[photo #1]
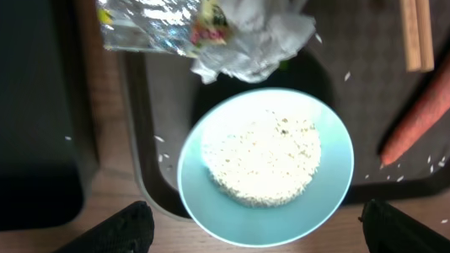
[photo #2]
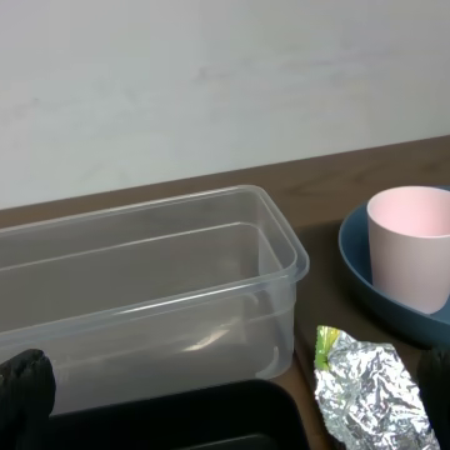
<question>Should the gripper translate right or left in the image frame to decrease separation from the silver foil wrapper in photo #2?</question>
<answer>Right</answer>
